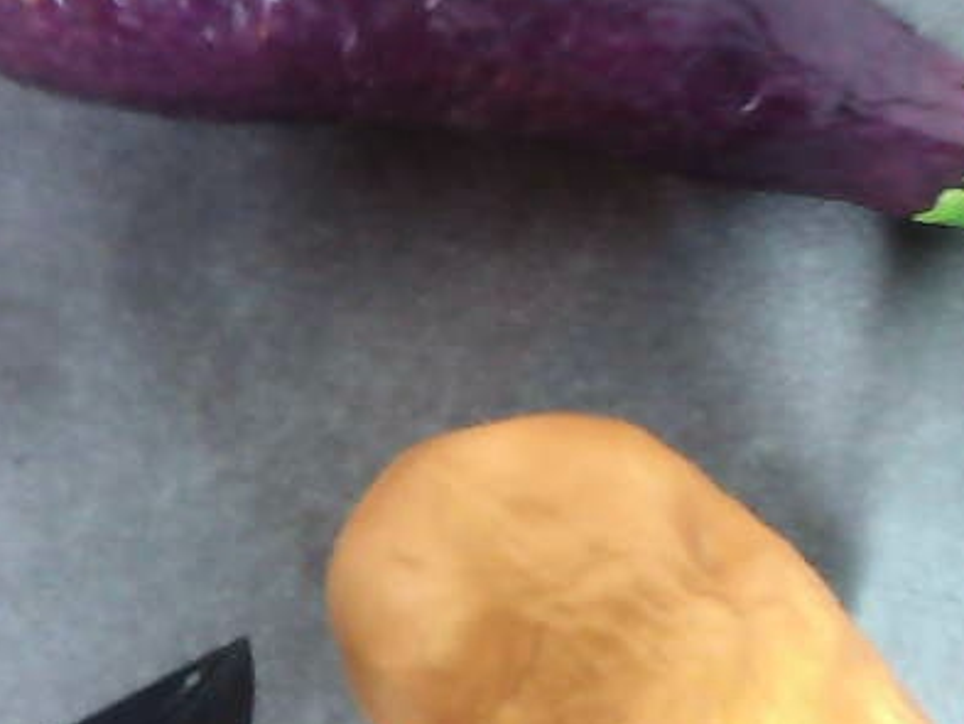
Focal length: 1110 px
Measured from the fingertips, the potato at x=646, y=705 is 0.5 centimeters away.
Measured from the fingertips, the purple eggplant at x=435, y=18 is 8.3 centimeters away.
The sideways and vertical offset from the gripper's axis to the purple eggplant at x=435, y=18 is 2.3 centimeters to the left and 7.3 centimeters up.
